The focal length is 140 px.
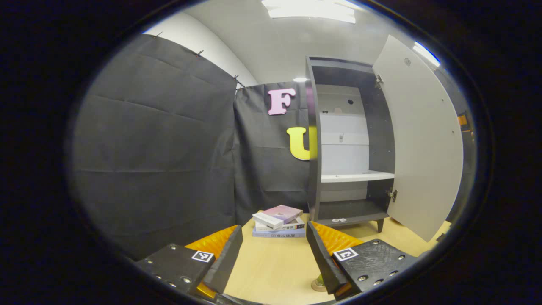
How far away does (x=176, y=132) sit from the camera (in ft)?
2.199

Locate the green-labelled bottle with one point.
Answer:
(319,280)

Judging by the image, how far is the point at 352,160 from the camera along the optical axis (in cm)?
70.7

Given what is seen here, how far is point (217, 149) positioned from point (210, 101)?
1.546 ft

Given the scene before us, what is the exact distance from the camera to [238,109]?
50.40 inches

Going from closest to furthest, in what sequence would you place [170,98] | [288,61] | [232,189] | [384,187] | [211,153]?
[384,187] → [170,98] → [211,153] → [232,189] → [288,61]

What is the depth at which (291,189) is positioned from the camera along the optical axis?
107.2 cm

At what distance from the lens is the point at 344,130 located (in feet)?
2.398

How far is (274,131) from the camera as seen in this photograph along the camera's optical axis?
1.212 m

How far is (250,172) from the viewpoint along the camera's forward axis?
1159 millimetres

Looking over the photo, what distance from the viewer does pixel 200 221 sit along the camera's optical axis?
2.419 ft

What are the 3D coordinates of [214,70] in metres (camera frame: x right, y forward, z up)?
(-0.561, 0.983, 0.899)

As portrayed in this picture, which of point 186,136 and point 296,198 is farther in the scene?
point 296,198

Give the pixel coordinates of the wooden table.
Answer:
(271, 271)

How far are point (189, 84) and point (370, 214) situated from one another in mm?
1425

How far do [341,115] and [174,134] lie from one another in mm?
1046

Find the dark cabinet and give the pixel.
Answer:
(314, 139)

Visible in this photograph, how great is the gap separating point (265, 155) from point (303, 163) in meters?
0.334

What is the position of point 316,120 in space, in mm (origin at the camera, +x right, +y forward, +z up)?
(169, 488, 141)

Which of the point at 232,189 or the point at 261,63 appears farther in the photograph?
the point at 261,63
